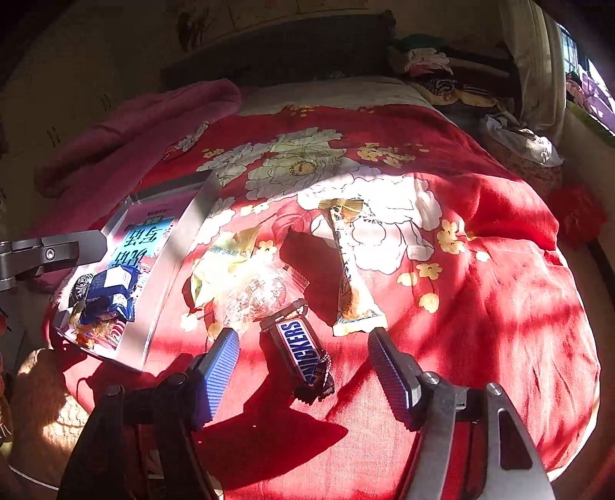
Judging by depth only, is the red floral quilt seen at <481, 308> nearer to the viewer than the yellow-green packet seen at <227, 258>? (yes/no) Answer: Yes
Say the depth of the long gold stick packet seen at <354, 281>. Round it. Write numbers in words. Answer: Six inches
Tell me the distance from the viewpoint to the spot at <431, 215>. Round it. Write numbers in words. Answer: Eight inches
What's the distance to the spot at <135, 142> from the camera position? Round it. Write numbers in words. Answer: Twenty-two inches
